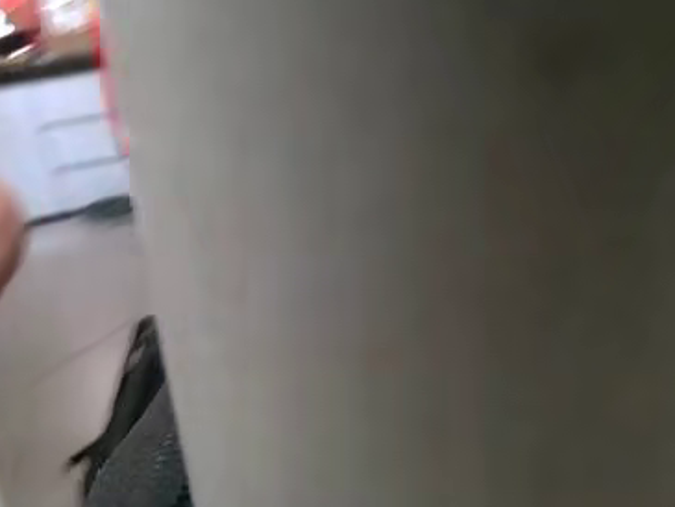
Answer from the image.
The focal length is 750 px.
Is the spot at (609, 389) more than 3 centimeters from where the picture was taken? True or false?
True.
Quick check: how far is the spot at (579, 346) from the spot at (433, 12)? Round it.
2 centimeters.
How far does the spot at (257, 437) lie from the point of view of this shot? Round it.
6 centimeters.
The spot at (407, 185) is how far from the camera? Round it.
4 centimeters.
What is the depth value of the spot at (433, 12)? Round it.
4 centimeters.
